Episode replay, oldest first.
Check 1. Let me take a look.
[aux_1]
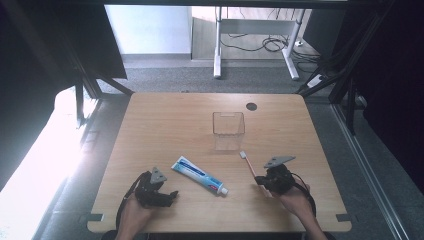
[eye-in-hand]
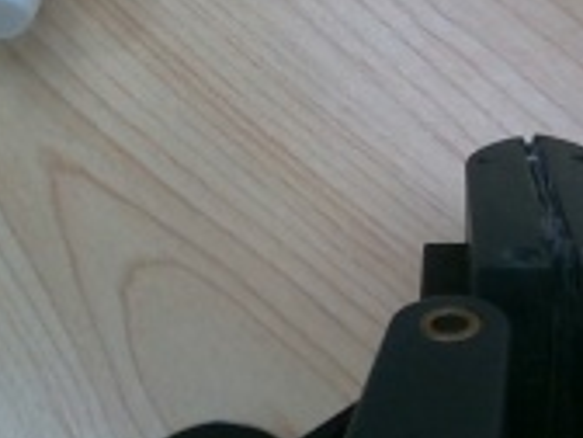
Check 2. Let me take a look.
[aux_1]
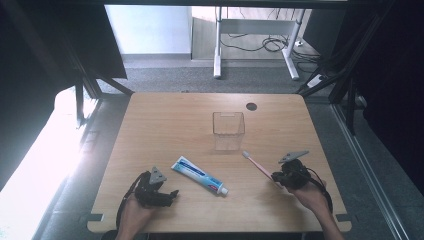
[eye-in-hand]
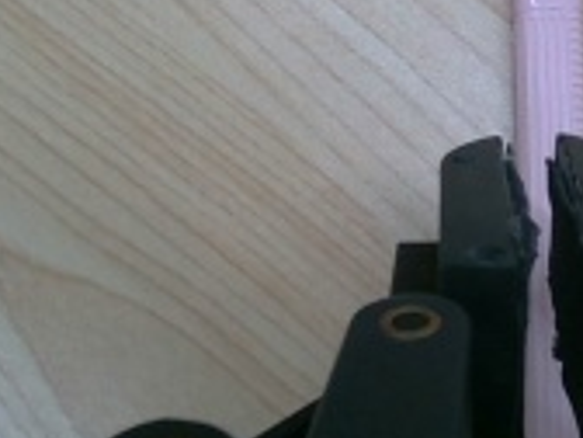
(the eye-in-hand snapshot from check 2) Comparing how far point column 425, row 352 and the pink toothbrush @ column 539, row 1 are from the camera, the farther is the pink toothbrush @ column 539, row 1.
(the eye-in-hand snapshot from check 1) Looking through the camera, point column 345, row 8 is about 6.0 in away.
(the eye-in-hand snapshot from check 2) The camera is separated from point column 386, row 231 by 5.3 in.
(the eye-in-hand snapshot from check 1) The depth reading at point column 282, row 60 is 6.1 in.
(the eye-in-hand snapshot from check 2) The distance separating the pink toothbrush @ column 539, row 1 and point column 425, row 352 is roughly 3.6 in.
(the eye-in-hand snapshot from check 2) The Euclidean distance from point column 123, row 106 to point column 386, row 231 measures 2.2 in.
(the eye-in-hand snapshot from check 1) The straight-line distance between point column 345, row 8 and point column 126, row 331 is 2.9 in.
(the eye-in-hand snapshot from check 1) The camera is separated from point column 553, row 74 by 5.3 in.
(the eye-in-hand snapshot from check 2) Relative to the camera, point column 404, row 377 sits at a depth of 2.5 in.
